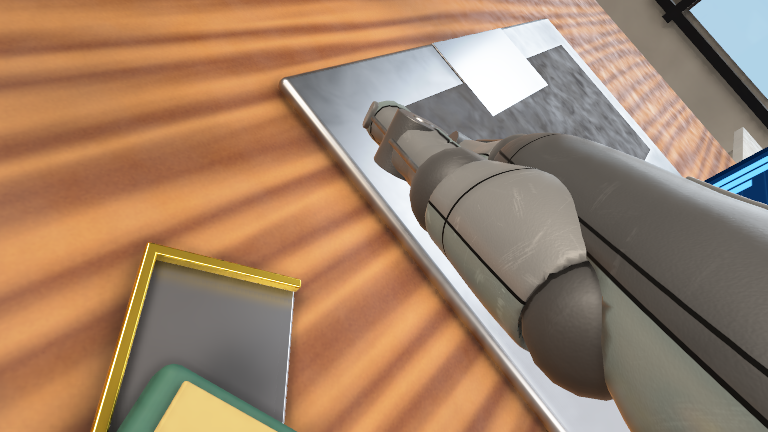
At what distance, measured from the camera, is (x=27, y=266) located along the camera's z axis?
28.0cm

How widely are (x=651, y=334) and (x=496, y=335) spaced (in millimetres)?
403

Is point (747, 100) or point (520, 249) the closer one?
point (520, 249)

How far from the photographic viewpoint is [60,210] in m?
0.306

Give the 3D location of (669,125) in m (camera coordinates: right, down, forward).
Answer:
(0.787, -0.249, 1.298)

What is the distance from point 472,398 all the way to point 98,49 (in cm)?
43.3

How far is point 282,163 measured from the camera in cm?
43.4

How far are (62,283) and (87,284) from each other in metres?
0.013

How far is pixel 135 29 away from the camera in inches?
16.39

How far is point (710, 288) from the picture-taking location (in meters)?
0.063

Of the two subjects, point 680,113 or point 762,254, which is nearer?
point 762,254

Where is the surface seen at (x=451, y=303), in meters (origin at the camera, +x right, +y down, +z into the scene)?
(0.065, 0.084, 0.452)

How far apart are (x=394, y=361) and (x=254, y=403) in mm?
128

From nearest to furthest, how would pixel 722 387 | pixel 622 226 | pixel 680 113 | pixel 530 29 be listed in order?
pixel 722 387
pixel 622 226
pixel 530 29
pixel 680 113

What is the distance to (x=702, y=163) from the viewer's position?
50.82 inches

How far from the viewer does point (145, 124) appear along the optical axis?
0.374m

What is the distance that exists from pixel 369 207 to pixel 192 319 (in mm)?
209

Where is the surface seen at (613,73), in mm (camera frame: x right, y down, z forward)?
(606, -376, 1243)

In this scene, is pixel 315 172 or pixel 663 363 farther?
pixel 315 172

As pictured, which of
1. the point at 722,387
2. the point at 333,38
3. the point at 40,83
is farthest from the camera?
the point at 333,38

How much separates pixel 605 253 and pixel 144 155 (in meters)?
0.359

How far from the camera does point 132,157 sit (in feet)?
1.158

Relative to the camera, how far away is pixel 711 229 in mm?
70
